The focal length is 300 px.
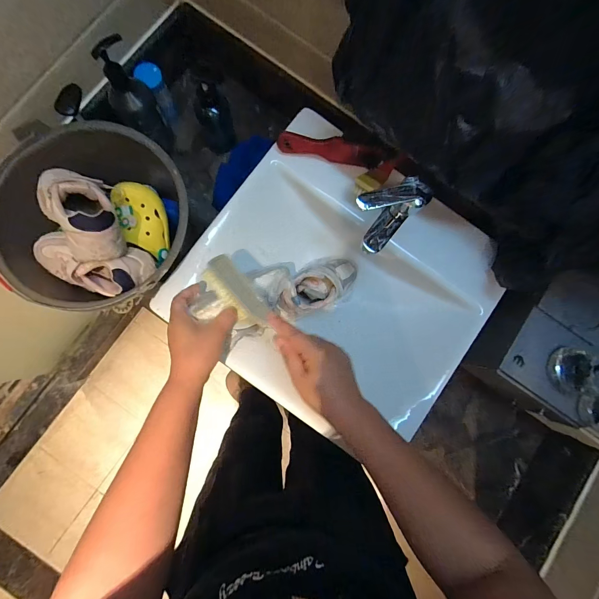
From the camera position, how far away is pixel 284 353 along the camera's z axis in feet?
1.253

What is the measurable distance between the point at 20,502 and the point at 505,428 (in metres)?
1.580

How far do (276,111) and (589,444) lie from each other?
0.878 metres

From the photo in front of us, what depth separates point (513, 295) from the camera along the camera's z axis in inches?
18.76

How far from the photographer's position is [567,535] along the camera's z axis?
46.4cm

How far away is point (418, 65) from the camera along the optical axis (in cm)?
31.3

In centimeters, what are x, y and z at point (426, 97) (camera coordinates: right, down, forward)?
(13.9, -22.2, 32.9)

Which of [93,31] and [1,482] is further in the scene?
[1,482]

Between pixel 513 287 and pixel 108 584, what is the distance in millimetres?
584

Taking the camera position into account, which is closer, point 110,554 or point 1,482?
point 110,554

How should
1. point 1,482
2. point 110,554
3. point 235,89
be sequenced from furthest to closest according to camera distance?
point 1,482
point 235,89
point 110,554

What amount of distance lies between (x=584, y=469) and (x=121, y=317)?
51.96 inches

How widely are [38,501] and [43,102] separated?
4.448 ft

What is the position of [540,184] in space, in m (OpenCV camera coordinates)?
(0.308, -0.147, 0.383)

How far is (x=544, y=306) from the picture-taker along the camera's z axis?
474 millimetres

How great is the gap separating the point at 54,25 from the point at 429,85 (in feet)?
1.640

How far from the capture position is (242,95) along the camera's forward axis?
639 millimetres

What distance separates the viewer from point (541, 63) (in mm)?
271

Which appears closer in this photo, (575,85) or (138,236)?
(575,85)

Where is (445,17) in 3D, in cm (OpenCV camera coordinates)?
(13.6, -26.2, 27.8)

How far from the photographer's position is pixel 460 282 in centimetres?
50.6

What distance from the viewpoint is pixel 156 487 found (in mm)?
300

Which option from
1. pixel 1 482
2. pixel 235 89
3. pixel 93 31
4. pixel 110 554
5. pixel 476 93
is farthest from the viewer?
pixel 1 482
